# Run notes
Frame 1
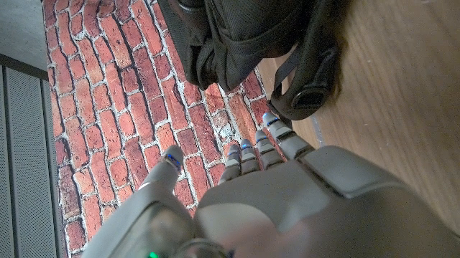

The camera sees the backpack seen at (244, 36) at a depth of 119 millimetres.
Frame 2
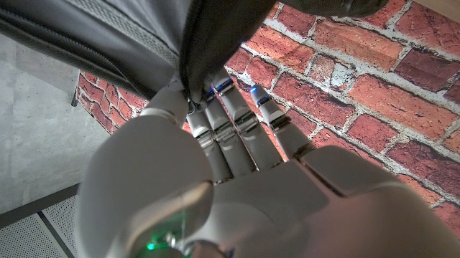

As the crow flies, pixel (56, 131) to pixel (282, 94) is 1154 millimetres.
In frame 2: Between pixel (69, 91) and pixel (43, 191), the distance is 654 millimetres.
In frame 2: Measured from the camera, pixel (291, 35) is 406 millimetres away.
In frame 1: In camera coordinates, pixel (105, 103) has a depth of 615 millimetres.
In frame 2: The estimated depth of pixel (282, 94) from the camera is 430 millimetres.
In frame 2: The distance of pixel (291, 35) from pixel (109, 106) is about 747 millimetres.
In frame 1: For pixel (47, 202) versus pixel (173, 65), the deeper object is pixel (47, 202).
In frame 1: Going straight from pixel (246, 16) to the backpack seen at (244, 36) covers 13 millimetres.
